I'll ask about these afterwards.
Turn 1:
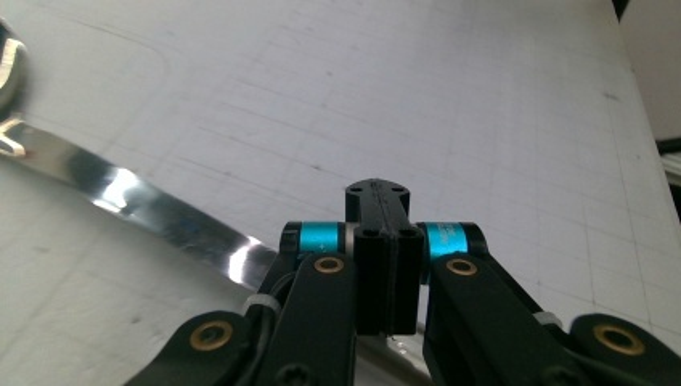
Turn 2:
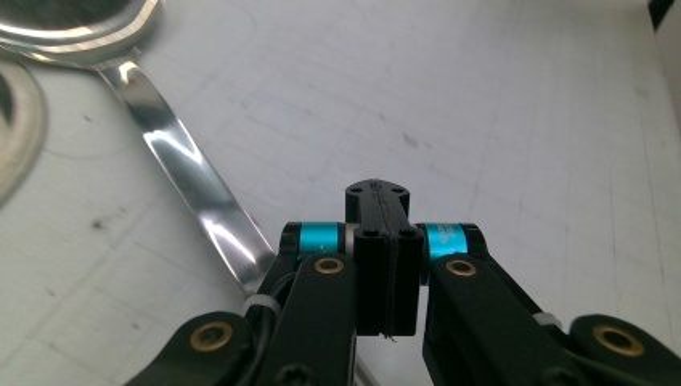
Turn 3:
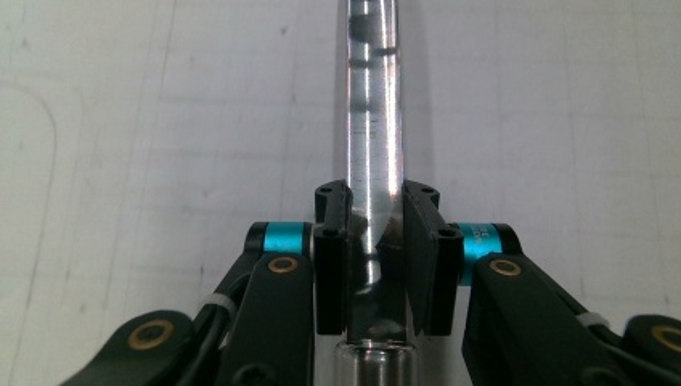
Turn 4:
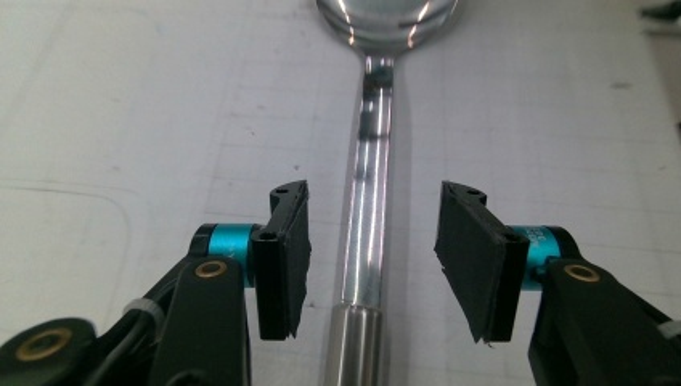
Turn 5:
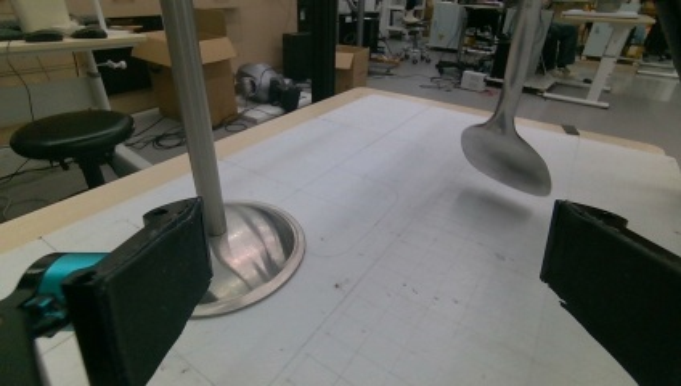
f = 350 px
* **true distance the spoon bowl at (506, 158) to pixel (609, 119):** 3108 millimetres.
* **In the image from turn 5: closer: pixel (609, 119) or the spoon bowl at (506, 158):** The spoon bowl at (506, 158).
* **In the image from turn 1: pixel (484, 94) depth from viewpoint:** 216 millimetres.
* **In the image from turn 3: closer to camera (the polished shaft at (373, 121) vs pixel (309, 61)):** The polished shaft at (373, 121).
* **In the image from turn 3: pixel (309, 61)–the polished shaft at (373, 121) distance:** 45 millimetres.
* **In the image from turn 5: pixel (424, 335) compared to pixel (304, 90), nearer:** Pixel (424, 335).
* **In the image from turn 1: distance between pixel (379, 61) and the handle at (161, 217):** 159 millimetres.
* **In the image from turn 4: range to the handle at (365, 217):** 169 millimetres.
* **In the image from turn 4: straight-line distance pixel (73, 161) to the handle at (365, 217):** 168 millimetres.
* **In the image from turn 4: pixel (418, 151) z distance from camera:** 187 millimetres.
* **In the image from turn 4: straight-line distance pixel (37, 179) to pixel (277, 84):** 144 millimetres.
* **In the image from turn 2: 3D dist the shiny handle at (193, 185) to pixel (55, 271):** 55 millimetres.
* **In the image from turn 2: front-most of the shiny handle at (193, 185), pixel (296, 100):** The shiny handle at (193, 185).
